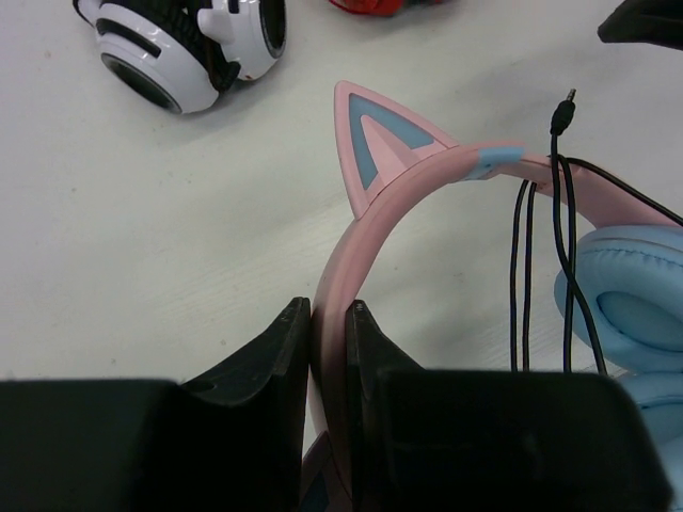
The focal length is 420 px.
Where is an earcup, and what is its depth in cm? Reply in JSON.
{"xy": [630, 266], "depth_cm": 17.5}
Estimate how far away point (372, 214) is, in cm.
14.1
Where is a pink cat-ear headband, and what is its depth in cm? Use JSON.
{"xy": [397, 159], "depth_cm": 15.0}
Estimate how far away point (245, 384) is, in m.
0.074
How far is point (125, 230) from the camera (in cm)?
35.5
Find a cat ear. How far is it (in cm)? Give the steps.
Pixel: (382, 139)
Endpoints: (336, 85), (401, 173)
Span in the image = sqrt((401 - 336)**2 + (173 - 85)**2) = 109 px
True span ~ 4.0 cm
Depth = focal length * true span / span in the image = 420 * 4.0 / 109 = 15.4 cm
